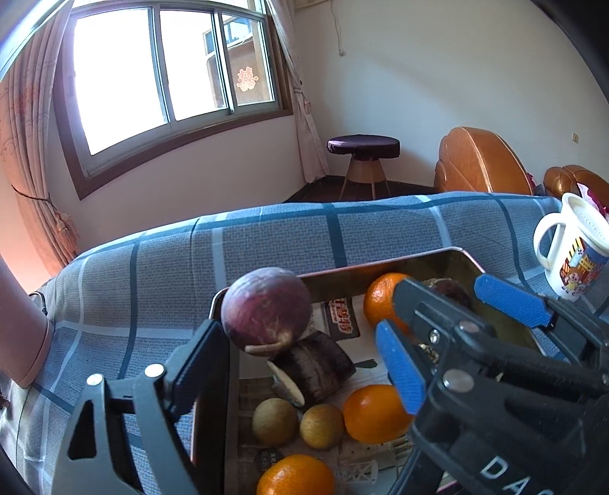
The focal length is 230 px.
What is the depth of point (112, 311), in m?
0.193
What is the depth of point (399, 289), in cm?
9.6
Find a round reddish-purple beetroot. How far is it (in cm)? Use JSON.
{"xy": [267, 308], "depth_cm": 10.7}
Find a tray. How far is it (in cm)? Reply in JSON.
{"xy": [254, 382], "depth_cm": 14.6}
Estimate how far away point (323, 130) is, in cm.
212.7
